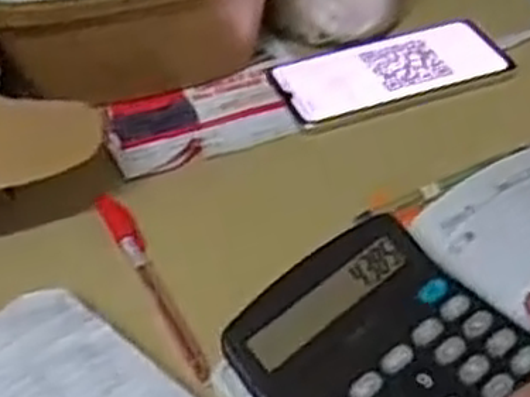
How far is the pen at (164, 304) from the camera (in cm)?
50.5
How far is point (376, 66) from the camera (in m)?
0.648
